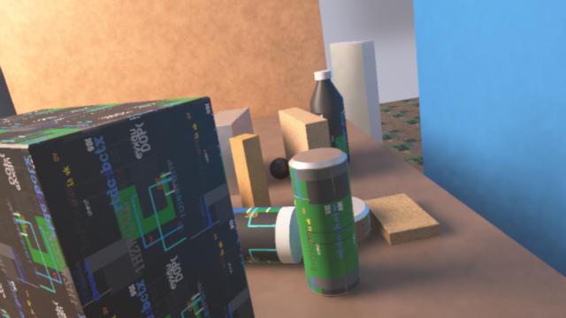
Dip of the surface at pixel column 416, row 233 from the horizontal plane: 89°
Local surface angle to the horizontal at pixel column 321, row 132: 90°
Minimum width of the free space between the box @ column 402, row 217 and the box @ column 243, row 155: 134 mm
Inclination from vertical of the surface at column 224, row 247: 0°
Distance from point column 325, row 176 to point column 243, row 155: 231 mm
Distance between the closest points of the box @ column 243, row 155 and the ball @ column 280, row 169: 108 mm
